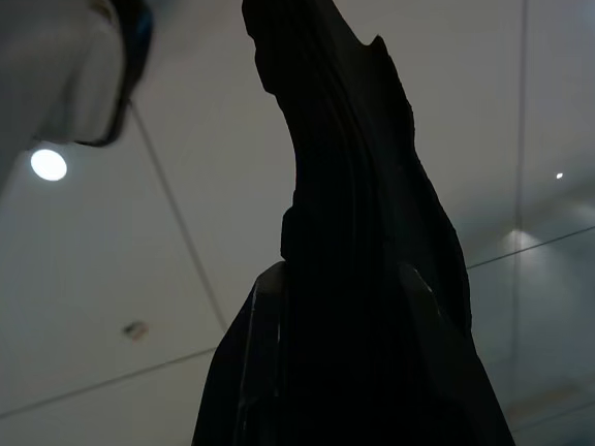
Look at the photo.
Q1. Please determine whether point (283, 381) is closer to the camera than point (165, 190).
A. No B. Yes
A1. B. Yes

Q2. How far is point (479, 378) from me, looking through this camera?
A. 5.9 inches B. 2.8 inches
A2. B. 2.8 inches

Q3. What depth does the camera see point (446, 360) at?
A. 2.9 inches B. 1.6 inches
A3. A. 2.9 inches

